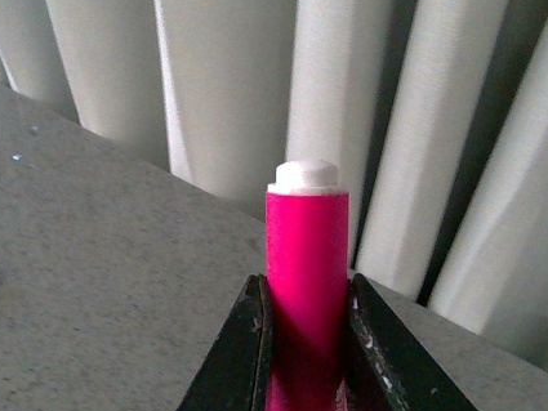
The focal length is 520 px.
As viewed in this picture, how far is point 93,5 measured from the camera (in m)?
0.408

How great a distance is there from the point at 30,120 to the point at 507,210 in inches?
18.97

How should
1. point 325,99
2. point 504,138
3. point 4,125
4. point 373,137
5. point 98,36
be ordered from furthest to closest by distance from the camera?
point 4,125
point 98,36
point 373,137
point 325,99
point 504,138

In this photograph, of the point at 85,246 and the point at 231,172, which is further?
the point at 231,172

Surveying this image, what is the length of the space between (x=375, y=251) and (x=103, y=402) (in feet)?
0.686

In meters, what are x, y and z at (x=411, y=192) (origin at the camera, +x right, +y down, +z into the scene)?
(0.083, -0.008, 0.316)

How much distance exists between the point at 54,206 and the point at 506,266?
1.185 feet

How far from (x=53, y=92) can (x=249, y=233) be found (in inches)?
11.76

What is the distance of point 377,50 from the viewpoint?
27.0 centimetres

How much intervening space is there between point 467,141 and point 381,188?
64 mm

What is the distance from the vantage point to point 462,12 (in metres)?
0.227

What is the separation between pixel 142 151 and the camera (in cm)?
51.4

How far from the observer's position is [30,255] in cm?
40.3

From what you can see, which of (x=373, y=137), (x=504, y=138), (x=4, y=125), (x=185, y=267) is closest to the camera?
(x=504, y=138)

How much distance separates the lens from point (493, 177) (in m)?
0.287

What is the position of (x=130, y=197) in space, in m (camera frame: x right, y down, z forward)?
(-0.129, -0.007, 0.456)

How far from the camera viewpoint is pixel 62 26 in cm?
43.1

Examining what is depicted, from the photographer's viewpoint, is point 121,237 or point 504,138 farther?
point 121,237

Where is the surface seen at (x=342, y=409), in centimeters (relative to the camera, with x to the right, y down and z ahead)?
(1.1, 3.4, 8.9)

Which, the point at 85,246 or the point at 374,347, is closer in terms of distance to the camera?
the point at 374,347

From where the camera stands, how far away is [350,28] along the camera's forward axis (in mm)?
254

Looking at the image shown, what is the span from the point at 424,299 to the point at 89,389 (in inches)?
9.74

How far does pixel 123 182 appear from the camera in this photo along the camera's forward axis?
1.546ft
